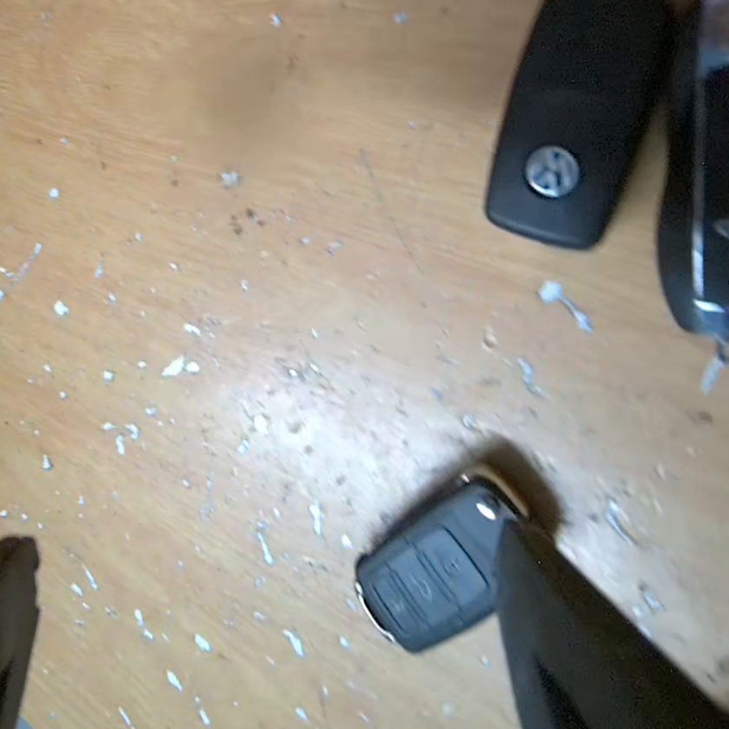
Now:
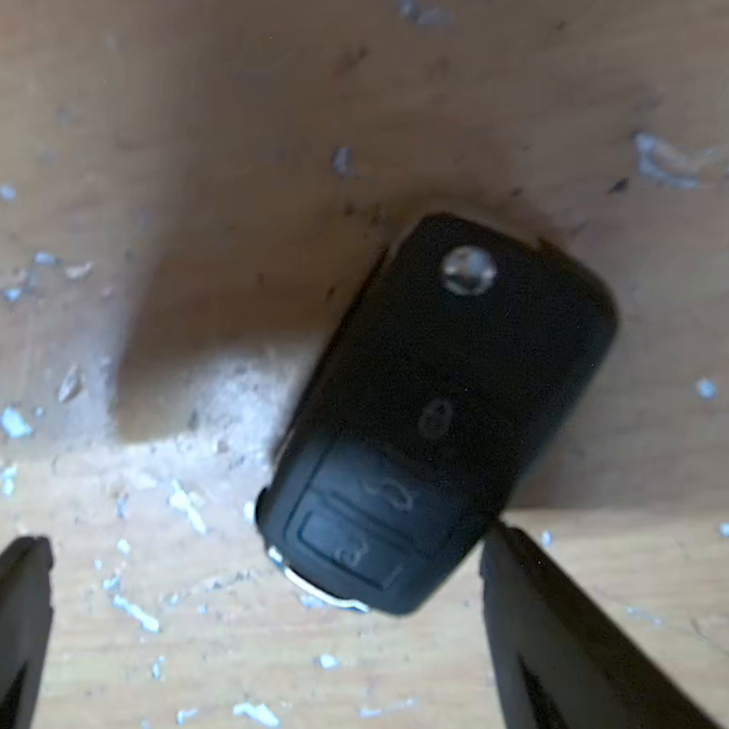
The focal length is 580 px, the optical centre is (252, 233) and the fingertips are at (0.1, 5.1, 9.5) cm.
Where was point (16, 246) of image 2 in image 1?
[306, 356]
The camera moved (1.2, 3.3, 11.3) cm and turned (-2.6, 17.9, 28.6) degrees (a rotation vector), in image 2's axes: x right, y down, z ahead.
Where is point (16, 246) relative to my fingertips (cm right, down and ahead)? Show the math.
In image 1: (306, 356)
Lens distortion: small
With the camera's turn undone = (306, 356) rotated by (2.6, -17.9, -28.6) degrees = (177, 334)
Disparity in x = 177 - 16 = 161 px
Pixels from centre = 177 - 252 = -75 px
Depth = (focal length * move right - pixels from centre * move ahead) / disparity = (580 * 1.2 - (-75) * 11.3) / 161 = (696 - (-847.5)) / 161 = 1543.5 / 161 = 9.6 cm
Right of the camera = (x - centre x) * depth / focal length = (16 - 252) * 9.6 / 580 = -3.9 cm
Down from the camera = (y - centre y) * depth / focal length = (246 - 233) * 9.6 / 580 = 0.2 cm
Offset = (right, down, depth) - fingertips = (-3.9, 0.2, 9.6) - (0.1, 5.1, 9.5) = (-4.0, -4.9, 0.1) cm
If I closed now, would that point be between the fingertips? no
